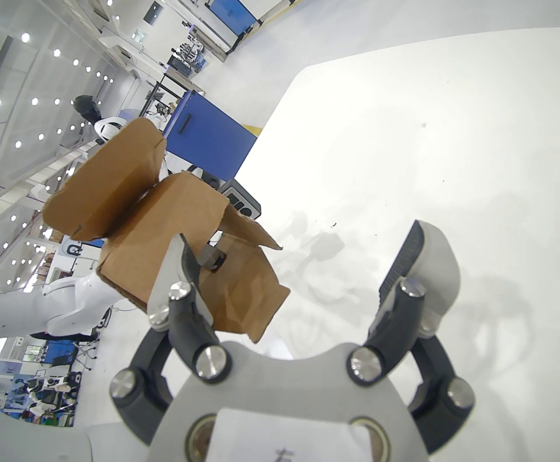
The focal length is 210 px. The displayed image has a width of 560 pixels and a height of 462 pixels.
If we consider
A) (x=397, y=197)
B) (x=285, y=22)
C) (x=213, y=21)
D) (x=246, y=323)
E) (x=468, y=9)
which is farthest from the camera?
(x=213, y=21)

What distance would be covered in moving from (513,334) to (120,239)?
0.331 meters

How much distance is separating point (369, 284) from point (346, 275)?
0.036 m

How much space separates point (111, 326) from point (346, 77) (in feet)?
17.809

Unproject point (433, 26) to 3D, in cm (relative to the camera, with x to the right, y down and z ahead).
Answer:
(92.3, -126.8, 125.9)

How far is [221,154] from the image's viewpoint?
1463 mm

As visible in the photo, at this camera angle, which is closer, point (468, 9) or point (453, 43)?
point (453, 43)

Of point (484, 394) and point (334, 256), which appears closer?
point (484, 394)

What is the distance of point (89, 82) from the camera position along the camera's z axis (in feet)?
15.205

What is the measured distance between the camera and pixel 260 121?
245.5cm

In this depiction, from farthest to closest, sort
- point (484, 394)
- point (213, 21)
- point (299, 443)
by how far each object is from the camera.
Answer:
1. point (213, 21)
2. point (484, 394)
3. point (299, 443)

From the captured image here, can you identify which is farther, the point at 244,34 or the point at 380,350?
the point at 244,34

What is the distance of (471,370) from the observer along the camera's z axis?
194 millimetres

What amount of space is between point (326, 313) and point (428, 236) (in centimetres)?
26.8

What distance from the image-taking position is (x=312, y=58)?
220.2cm

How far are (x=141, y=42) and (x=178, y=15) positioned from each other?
3.793 ft

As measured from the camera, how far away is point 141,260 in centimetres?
12.1

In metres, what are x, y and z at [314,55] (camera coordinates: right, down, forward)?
(0.281, -1.802, 2.191)

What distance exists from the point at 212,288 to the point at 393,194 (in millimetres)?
279

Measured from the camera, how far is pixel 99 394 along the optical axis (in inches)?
119.56

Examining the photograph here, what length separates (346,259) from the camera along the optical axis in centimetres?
32.8

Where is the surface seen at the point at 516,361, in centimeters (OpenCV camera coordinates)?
(20.4, 12.5, 17.5)

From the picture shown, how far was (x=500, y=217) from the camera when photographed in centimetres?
22.2
